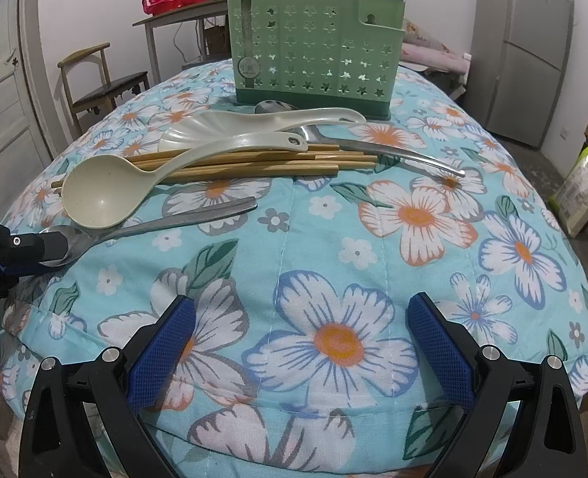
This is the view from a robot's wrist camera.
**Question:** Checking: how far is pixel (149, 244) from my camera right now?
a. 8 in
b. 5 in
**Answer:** b. 5 in

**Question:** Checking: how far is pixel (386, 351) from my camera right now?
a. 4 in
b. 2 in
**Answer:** a. 4 in

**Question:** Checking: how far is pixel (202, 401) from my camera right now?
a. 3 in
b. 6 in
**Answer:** a. 3 in

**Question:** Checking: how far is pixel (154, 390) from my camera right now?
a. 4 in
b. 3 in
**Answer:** b. 3 in

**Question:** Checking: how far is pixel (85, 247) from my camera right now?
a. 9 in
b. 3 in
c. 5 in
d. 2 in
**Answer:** c. 5 in

